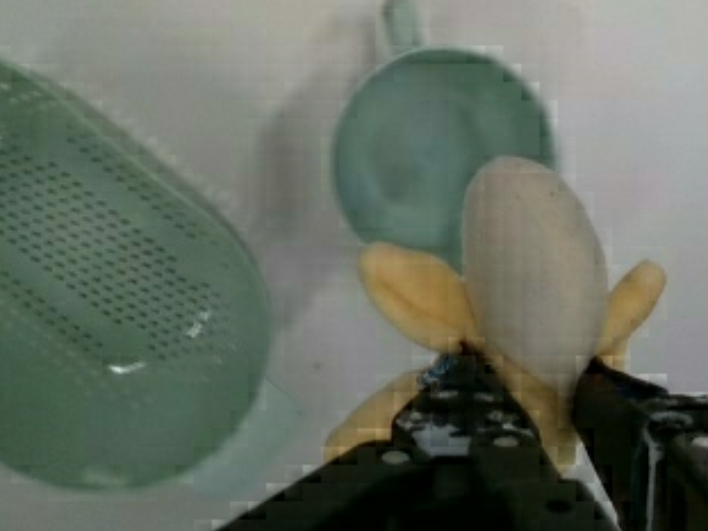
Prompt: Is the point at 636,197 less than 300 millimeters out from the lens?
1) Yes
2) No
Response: 2

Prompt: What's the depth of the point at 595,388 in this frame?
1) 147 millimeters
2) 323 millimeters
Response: 1

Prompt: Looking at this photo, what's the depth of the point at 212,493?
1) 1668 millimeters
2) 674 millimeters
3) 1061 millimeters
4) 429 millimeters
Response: 4

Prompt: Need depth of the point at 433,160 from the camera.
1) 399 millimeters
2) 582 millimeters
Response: 1

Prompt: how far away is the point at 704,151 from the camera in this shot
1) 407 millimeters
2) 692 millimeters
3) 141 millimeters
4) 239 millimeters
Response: 1

